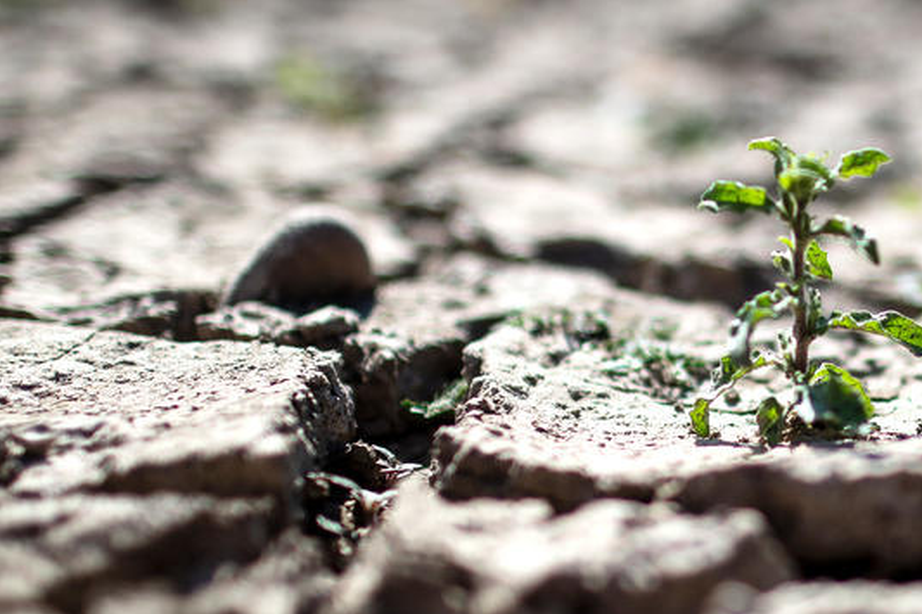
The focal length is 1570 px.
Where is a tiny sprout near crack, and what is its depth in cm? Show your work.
Pixel: (803, 300)
Edge pixels: (803, 154), (803, 433)
Span in the image = 433 - 154 = 279 px
Real span ≈ 5.6 cm
Depth = focal length * real span / span in the image = 1570 * 5.6 / 279 = 31.5 cm
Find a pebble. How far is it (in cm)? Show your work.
Pixel: (308, 263)
Edge pixels: (227, 286), (365, 253)
Span in the image = sqrt((365 - 227)^2 + (286 - 253)^2) = 142 px
Real span ≈ 3.6 cm
Depth = focal length * real span / span in the image = 1570 * 3.6 / 142 = 39.8 cm
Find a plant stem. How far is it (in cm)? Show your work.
Pixel: (803, 298)
Edge pixels: (800, 208), (800, 381)
Span in the image = 381 - 208 = 173 px
Real span ≈ 3.5 cm
Depth = focal length * real span / span in the image = 1570 * 3.5 / 173 = 31.8 cm
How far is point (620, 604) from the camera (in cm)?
27.2
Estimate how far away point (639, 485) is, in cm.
29.4
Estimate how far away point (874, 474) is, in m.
0.29
